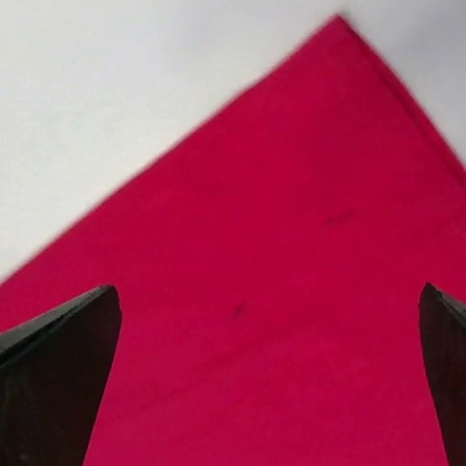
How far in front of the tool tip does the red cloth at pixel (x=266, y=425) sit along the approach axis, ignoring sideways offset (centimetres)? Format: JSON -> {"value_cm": 3.2}
